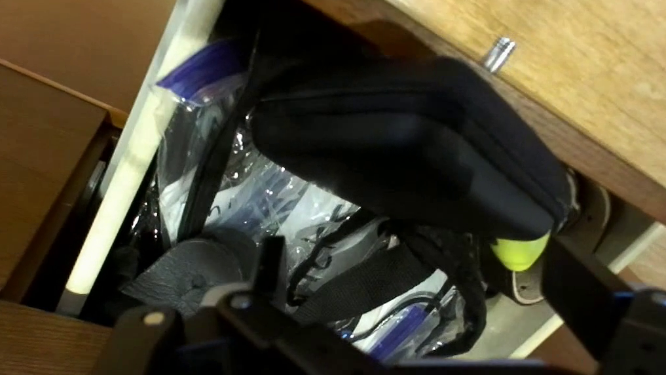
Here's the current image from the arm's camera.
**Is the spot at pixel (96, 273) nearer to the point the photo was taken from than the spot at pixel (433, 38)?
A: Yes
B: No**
B

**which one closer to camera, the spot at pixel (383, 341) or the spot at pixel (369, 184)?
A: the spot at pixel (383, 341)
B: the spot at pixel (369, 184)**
B

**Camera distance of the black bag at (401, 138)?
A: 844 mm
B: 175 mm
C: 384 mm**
B

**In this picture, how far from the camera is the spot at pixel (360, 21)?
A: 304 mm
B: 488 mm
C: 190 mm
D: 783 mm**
C

